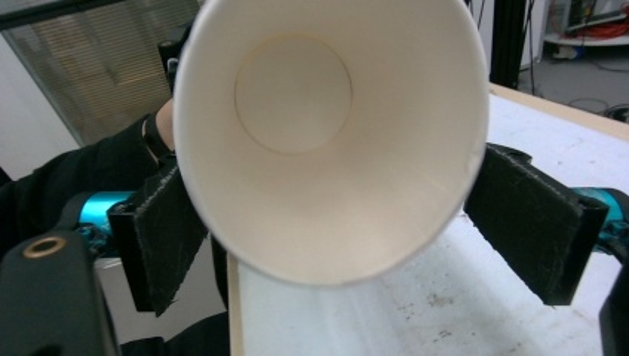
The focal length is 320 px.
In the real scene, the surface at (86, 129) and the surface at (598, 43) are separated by twelve feet, point to point.
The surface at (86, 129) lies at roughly seven feet from the camera.
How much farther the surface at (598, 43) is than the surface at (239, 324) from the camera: seven feet.
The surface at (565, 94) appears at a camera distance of seven feet.
